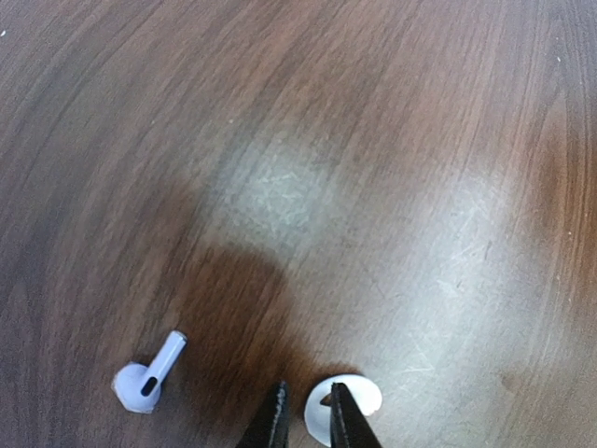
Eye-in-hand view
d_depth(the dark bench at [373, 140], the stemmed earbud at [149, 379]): 1.1 in
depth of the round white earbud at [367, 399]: 3.9 in
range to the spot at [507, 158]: 4.8 in
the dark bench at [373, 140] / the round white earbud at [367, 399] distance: 3.7 in
